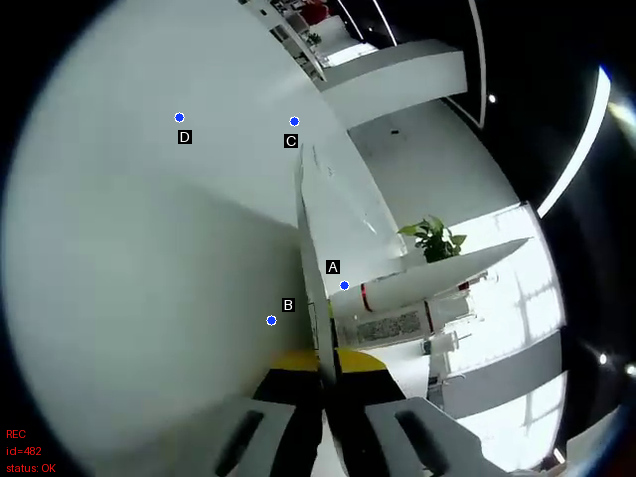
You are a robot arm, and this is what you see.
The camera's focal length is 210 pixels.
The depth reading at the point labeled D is 8.1 centimetres.
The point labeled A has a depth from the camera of 22.2 centimetres.
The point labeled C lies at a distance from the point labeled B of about 26.8 centimetres.
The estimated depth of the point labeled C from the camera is 25.7 centimetres.
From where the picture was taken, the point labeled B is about 11.0 centimetres away.
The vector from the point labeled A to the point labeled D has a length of 21.0 centimetres.
